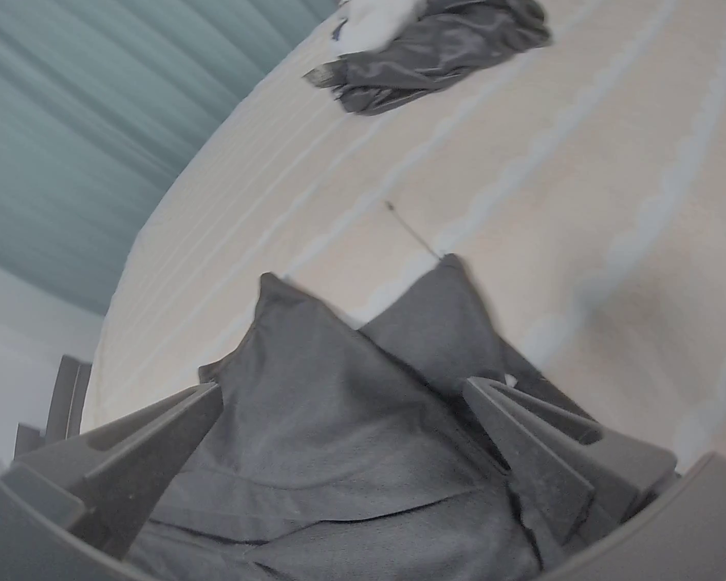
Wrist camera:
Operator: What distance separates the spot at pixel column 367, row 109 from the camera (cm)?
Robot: 24.4
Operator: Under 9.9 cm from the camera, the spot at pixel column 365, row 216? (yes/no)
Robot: No
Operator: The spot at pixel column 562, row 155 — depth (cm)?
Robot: 12.7
